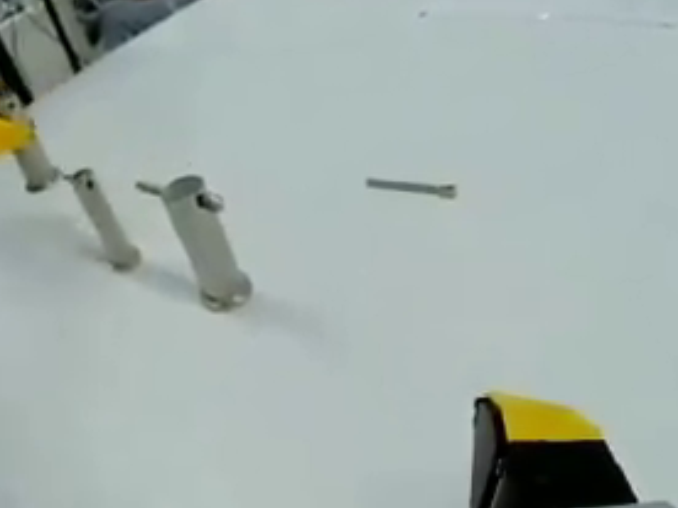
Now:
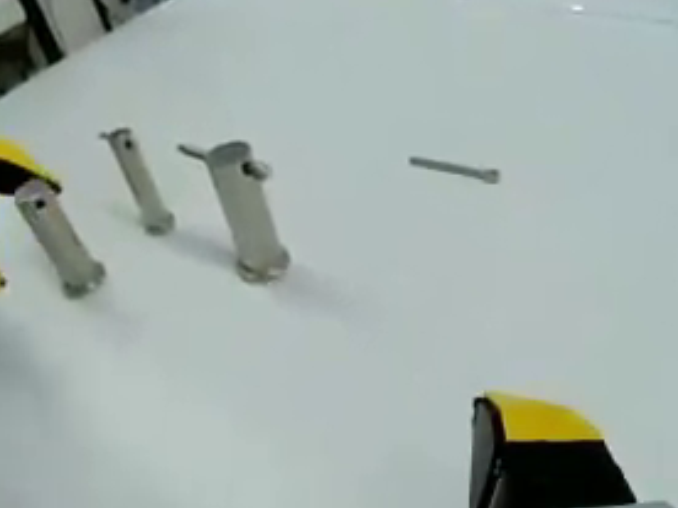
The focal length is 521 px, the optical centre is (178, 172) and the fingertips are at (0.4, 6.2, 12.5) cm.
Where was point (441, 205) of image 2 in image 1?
[401, 223]
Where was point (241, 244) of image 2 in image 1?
[202, 274]
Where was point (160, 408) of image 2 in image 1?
[132, 436]
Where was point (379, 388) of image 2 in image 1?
[347, 407]
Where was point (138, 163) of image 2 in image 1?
[101, 202]
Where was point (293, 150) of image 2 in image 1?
[252, 181]
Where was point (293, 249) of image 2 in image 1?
[253, 276]
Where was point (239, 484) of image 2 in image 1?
[213, 506]
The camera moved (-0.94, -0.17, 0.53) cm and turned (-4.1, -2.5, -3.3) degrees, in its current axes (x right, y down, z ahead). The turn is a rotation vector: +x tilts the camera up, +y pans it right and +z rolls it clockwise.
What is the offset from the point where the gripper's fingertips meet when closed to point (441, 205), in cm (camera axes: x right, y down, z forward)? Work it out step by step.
Same point in image 1: (401, 223)
Lens distortion: too large to triangulate
Estimated depth: about 23.4 cm
Right of the camera: about 13.0 cm
Down from the camera: about 1.6 cm
From the fingertips = (right, down, depth) - fingertips = (13.0, 1.6, 23.4) - (0.4, 6.2, 12.5) = (12.6, -4.6, 10.9) cm
Would closing now pinch that exact spot? no
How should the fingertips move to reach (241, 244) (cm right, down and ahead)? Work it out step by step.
Same point in image 1: (202, 274)
Lens distortion: too large to triangulate
Estimated depth: about 23.0 cm
Right of the camera = (x - centre x) * depth / focal length = (241 - 178) * 23.0 / 521 = 2.8 cm
Down from the camera = (y - centre y) * depth / focal length = (244 - 172) * 23.0 / 521 = 3.2 cm
From the fingertips = (right, down, depth) - fingertips = (2.8, 3.2, 23.0) - (0.4, 6.2, 12.5) = (2.4, -3.0, 10.5) cm
Would closing now pinch that exact spot? no
